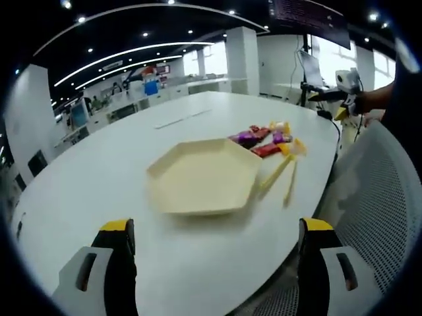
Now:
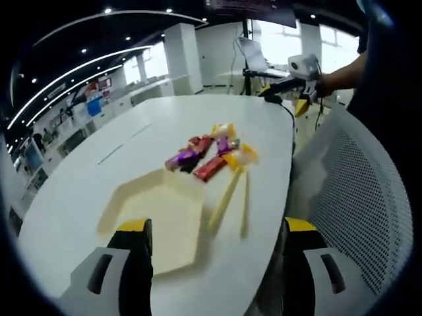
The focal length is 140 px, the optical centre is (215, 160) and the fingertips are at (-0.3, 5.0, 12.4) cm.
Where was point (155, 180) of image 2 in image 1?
[216, 146]
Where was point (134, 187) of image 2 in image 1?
[194, 148]
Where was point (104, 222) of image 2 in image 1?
[156, 168]
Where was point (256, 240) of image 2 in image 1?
[295, 212]
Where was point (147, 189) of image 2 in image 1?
[206, 152]
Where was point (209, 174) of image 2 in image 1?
[265, 153]
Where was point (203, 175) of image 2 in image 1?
[259, 153]
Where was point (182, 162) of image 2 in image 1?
[242, 140]
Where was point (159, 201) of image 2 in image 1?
[217, 162]
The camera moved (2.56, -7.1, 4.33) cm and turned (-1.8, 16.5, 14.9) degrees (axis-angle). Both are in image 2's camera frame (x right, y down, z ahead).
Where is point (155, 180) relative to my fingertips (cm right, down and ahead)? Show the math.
Match in image 1: (216, 146)
Lens distortion: small
Corrected for the turn = (216, 146) rotated by (1.8, -16.5, -14.9) degrees = (171, 146)
Parallax in y = 146 − 180 = -34 px
Pixels from centre = 146 − 160 = -14 px
Depth = (focal length × move down − pixels from centre × move ahead) / parallax = (140 × (-7.1) − (-14) × 4.33) / (-34) = (-994 − (-60.62)) / (-34) = -933.38 / (-34) = 27.5 cm
Right of the camera ≈ -12.6 cm
Down from the camera ≈ 4.3 cm
Offset = (right, down, depth) − fingertips = (-12.6, 4.3, 27.5) − (-0.3, 5.0, 12.4) = (-12.3, -0.7, 15.1) cm
If I closed now, would that point be between the fingertips? no
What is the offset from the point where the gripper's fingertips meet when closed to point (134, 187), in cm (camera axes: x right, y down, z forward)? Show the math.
Match in image 1: (194, 148)
Lens distortion: too large to triangulate
Depth ≈ 26.2 cm
Right of the camera ≈ -17.7 cm
Down from the camera ≈ 5.9 cm
Offset = (right, down, depth) − fingertips = (-17.7, 5.9, 26.2) − (-0.3, 5.0, 12.4) = (-17.4, 0.9, 13.8) cm
If I closed now, would that point be between the fingertips? no
